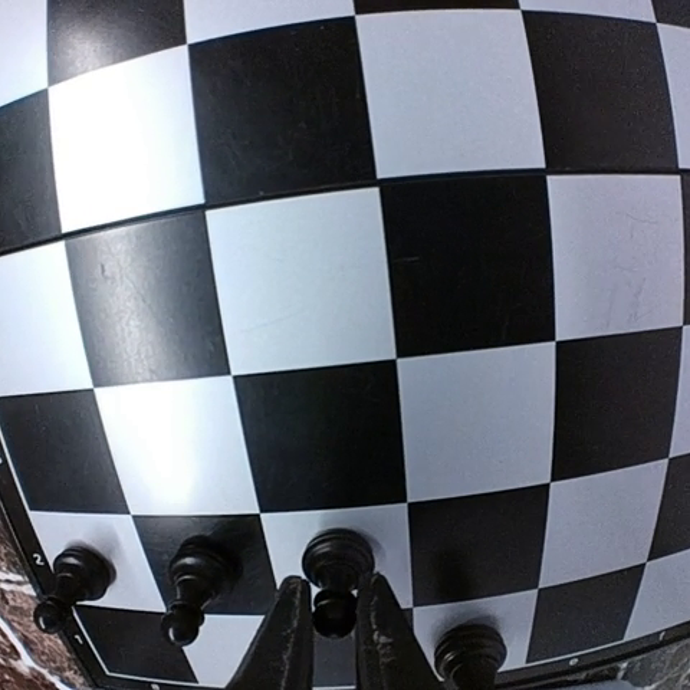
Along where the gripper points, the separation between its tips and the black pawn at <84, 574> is 0.6 cm.
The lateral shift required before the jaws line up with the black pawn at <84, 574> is 6.2 cm to the left.
